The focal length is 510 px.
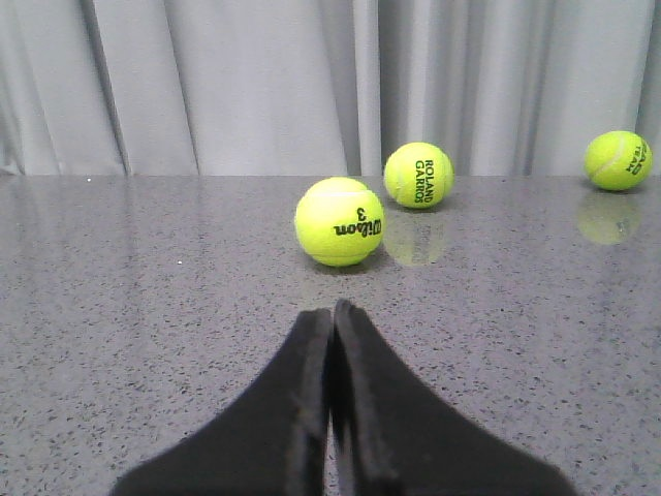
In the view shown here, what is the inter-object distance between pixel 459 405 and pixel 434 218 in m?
0.275

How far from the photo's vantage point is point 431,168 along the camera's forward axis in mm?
493

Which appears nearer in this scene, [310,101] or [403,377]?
[403,377]

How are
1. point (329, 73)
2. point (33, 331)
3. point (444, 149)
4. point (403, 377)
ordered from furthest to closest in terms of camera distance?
point (444, 149) → point (329, 73) → point (33, 331) → point (403, 377)

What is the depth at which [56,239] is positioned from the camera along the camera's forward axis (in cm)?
47.6

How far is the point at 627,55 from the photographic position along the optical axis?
22.73 inches

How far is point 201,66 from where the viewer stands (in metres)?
0.624

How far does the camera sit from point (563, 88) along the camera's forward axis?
61.6 cm

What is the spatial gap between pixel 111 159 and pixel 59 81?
0.365 feet

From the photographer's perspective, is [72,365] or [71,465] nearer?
[71,465]

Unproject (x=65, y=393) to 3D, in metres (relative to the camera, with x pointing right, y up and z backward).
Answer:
(-0.136, -0.086, -0.262)

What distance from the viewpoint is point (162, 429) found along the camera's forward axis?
23.6 cm

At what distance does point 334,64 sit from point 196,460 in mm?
603

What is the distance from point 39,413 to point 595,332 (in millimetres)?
304

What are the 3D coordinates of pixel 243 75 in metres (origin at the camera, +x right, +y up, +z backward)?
(-0.108, 0.183, -0.623)

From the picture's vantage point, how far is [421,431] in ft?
0.224

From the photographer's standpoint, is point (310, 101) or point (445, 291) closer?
point (445, 291)

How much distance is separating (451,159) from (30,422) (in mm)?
548

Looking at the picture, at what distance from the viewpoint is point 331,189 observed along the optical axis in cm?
37.3

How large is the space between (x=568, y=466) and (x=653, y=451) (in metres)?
0.039

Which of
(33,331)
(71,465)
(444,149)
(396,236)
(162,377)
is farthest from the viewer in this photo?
(444,149)

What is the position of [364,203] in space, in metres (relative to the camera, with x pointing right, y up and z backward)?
(0.024, 0.016, -0.369)

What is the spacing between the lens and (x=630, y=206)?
51.6cm
